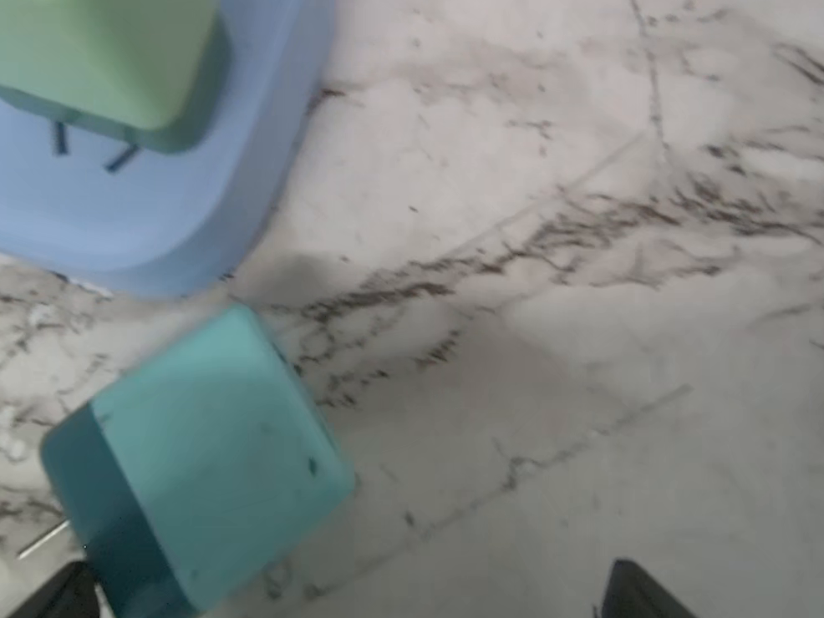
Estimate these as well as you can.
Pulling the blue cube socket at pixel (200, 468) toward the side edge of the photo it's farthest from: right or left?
Right.
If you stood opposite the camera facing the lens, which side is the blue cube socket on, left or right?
Right.
